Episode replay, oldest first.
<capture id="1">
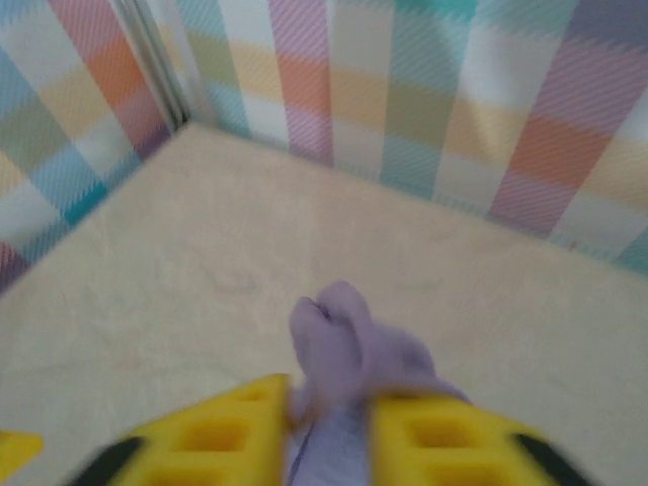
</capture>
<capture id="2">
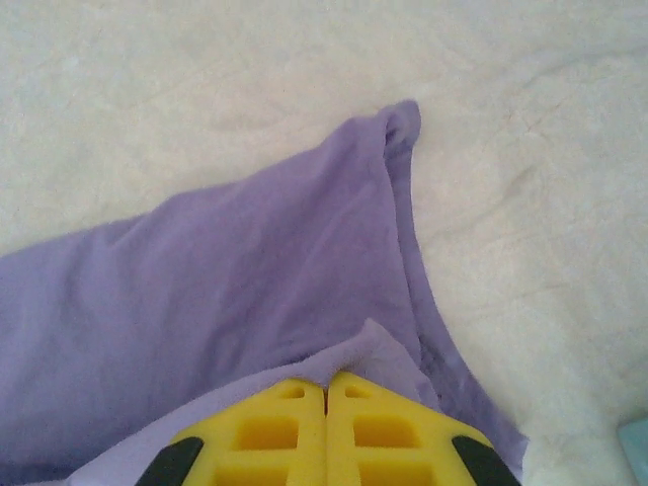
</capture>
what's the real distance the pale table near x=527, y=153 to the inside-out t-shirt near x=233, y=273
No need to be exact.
about 7 inches
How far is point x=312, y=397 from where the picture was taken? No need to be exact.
about 3 inches
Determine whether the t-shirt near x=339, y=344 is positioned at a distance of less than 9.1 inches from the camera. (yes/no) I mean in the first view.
yes
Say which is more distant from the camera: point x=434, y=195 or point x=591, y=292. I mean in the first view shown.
point x=434, y=195
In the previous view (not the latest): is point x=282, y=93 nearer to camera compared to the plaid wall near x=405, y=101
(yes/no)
no
